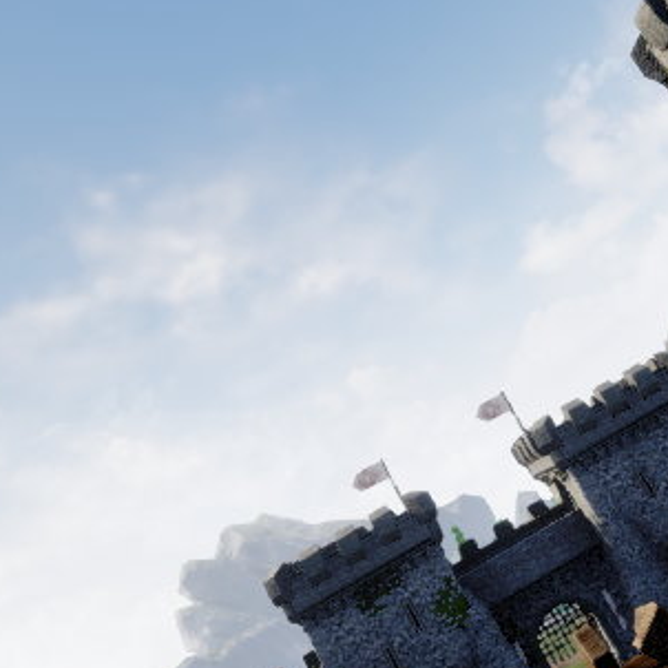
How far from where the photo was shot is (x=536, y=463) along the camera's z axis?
5201cm

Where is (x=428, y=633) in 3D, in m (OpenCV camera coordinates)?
(6.21, 18.84, 44.16)

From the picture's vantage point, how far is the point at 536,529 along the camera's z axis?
51.0 meters

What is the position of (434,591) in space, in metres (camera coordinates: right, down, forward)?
(6.73, 16.45, 44.78)

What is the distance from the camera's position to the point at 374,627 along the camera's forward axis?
4466cm

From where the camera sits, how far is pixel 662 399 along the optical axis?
4566 centimetres

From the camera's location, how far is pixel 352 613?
45.1 meters

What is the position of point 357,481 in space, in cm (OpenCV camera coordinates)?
(225, 1161, 5596)

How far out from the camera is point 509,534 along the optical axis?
168ft

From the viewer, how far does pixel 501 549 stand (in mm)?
50907

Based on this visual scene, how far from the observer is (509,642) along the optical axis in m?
46.4

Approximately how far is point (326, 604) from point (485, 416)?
1952cm

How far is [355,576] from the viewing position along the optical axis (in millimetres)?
45162

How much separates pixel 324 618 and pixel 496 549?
14.0m
